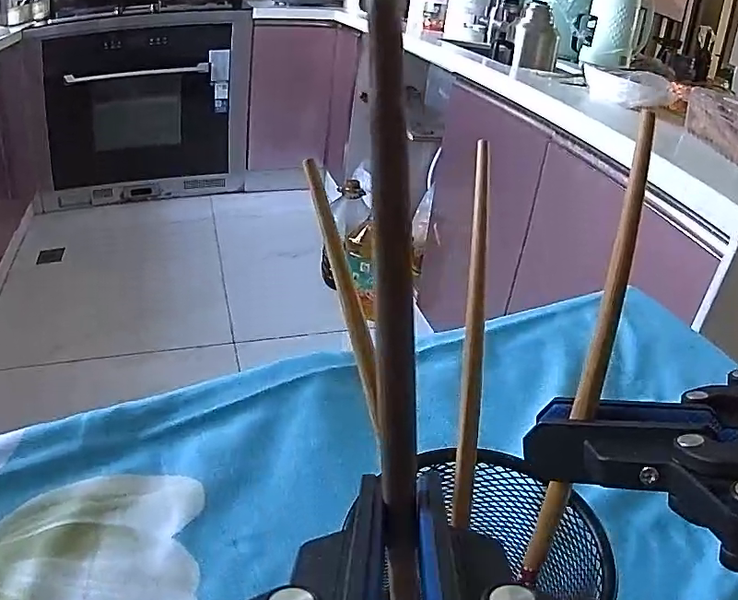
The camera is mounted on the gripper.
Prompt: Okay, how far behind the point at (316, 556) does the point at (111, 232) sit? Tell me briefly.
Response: Something like 189.9cm.

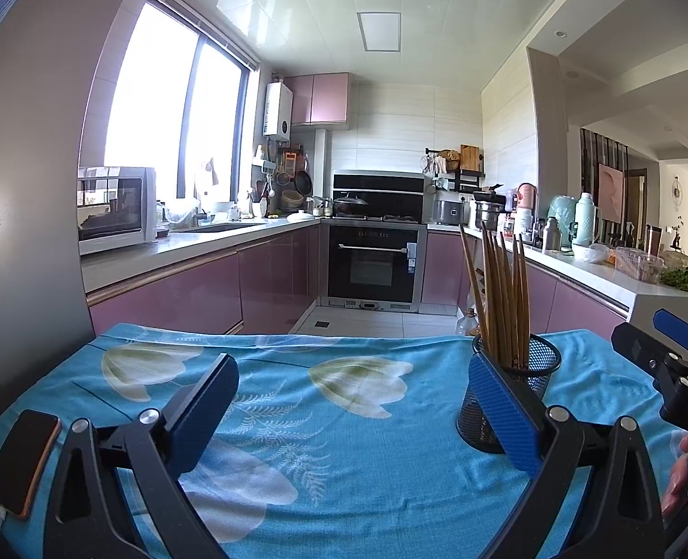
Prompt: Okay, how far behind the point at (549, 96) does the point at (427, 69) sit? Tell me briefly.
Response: Something like 79.9cm.

